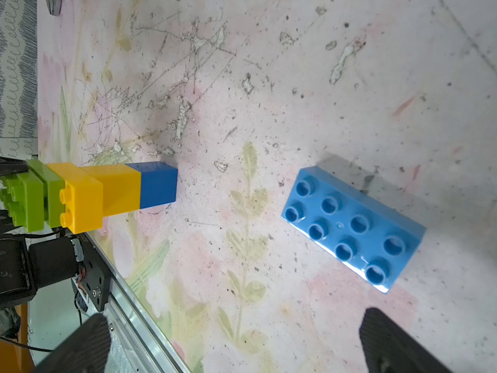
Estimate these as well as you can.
| the green brick @ <54, 183> camera depth | 0.176 m |
| the yellow brick @ <80, 196> camera depth | 0.176 m |
| the yellow brick @ <80, 196> sideways correction | 0.103 m to the left |
| the green brick @ <54, 183> lateral side | left |
